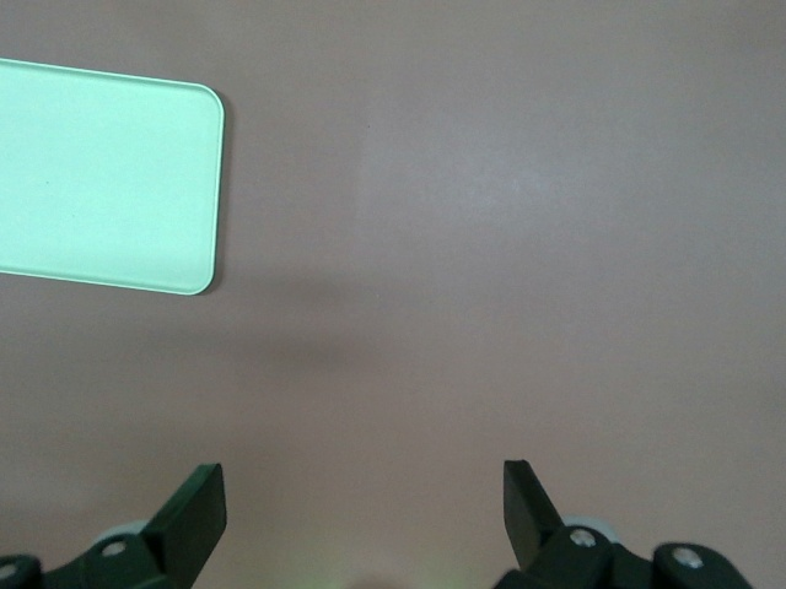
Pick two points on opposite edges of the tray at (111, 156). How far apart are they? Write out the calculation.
Physical size ≈ 26.9 cm
Opposite edges: (92, 283), (118, 73)
Size in pixels = √((118 - 92)² + (283 - 73)²) = 212 px
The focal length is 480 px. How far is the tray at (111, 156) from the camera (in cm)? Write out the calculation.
Depth = focal length × physical size / size in pixels = 480 × 26.9 / 212 = 60.9 cm
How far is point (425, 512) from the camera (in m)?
0.67
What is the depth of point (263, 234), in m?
0.62
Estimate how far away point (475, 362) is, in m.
0.64
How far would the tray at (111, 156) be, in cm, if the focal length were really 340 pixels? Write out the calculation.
Depth = focal length × physical size / size in pixels = 340 × 26.9 / 212 = 43.1 cm
